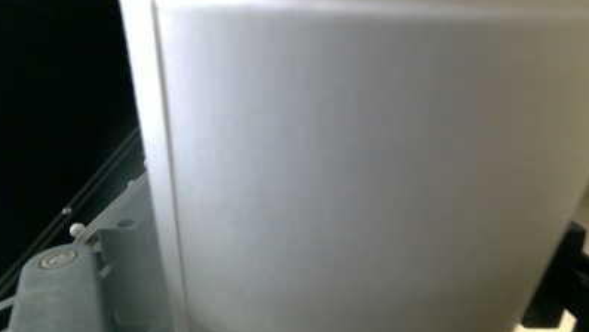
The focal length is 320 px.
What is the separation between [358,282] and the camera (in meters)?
0.06

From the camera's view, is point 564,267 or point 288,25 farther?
point 564,267

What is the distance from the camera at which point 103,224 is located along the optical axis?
6.9cm

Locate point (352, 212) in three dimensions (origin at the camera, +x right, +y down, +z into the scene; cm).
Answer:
(1.0, 0.8, 5.5)

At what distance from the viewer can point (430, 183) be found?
0.171 ft

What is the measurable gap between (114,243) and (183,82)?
1.60 inches

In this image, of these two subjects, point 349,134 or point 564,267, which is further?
point 564,267

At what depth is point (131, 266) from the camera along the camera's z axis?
0.07m

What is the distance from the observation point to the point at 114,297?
72mm

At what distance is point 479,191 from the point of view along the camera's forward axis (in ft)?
0.17

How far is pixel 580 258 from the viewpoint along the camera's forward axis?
7.1 centimetres

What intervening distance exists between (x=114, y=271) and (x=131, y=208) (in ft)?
0.05

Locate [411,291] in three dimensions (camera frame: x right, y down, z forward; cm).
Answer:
(2.2, 2.4, 6.1)

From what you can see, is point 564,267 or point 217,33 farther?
point 564,267

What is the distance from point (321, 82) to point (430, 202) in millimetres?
27

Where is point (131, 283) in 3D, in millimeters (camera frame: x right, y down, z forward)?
(-36, 26, 71)

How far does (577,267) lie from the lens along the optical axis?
0.07 metres

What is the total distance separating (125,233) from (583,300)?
0.10m

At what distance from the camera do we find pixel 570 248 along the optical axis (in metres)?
0.07
